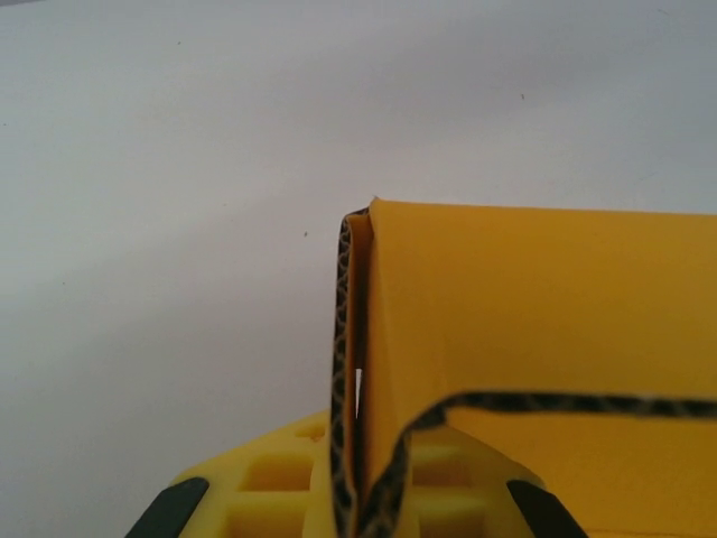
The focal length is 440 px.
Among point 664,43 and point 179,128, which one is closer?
point 179,128

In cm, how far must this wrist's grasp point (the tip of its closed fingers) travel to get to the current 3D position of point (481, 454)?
3.0

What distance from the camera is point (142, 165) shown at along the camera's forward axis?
0.704 feet

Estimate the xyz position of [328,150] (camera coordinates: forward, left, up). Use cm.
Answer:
(22.9, 1.3, 6.2)

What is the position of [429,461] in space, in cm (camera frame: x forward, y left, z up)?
(7.0, -1.2, -3.1)

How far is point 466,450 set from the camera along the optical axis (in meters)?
0.071

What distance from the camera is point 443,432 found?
7.8 centimetres

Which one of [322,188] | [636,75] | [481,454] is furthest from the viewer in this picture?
[636,75]

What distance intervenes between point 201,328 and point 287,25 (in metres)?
0.254

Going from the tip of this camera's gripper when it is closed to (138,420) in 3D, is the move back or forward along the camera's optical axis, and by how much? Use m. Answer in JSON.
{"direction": "forward", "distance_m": 0.046}

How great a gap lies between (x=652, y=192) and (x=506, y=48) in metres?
0.155

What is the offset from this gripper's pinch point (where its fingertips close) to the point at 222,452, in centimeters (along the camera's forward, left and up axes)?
(4.1, 4.3, -2.2)

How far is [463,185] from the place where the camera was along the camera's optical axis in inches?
8.55

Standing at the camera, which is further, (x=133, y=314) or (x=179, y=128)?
(x=179, y=128)

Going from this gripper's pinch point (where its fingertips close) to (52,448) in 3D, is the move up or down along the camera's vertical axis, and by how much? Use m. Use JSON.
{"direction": "down", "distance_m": 0.020}

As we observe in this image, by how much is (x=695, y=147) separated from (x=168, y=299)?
0.950ft

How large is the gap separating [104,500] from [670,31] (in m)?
0.465

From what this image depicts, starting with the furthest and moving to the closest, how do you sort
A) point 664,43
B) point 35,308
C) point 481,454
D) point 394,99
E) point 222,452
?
point 664,43 > point 394,99 > point 35,308 > point 222,452 > point 481,454

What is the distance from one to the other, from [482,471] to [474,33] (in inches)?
13.33

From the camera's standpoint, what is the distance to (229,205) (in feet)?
0.657

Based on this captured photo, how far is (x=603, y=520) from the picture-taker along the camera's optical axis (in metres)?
0.118

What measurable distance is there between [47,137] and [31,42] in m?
0.114

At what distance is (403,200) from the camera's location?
0.683ft

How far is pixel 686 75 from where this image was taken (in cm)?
30.1

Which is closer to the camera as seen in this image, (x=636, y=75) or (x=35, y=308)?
(x=35, y=308)

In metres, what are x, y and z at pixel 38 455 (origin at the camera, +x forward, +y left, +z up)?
(0.131, 0.095, -0.056)

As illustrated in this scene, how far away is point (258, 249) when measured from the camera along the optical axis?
185 mm
